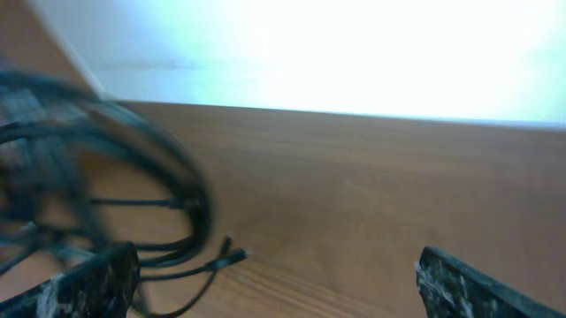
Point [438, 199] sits 44.7 centimeters from the camera.
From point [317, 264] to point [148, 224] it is 33.3 centimeters.
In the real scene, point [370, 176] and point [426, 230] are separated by 13.0 centimeters, point to point.
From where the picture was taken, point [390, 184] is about 48.8 centimeters away.
